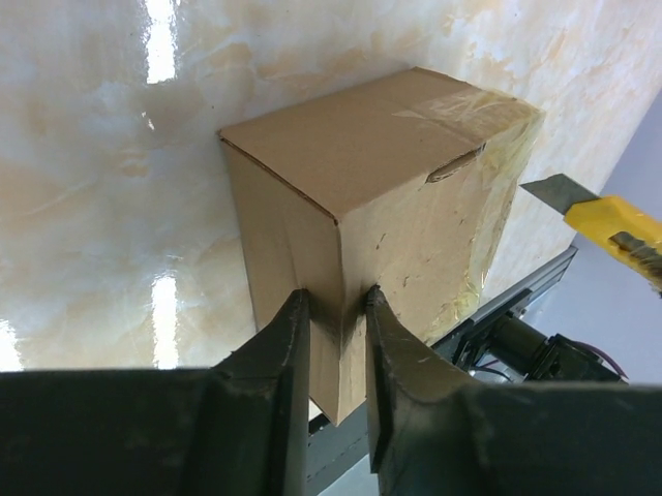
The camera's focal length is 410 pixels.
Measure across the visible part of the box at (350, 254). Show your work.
True size ≈ 11.9 cm
Edges: (250, 286), (511, 204)
Size in pixels = √((511 - 250)² + (286 - 204)²) = 274 px
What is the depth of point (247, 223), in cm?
14.7
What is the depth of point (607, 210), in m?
0.149
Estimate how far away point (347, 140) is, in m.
0.126
